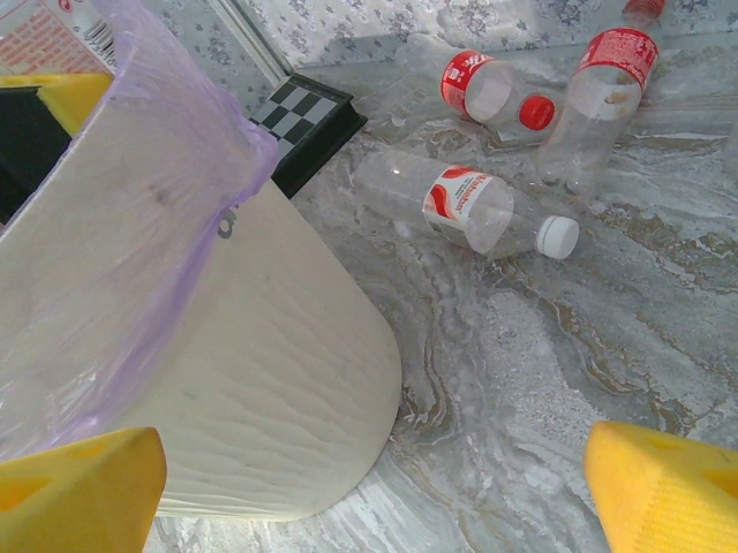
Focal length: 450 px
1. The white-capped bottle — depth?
364 millimetres
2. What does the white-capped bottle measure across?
64 millimetres
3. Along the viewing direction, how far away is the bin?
221 millimetres
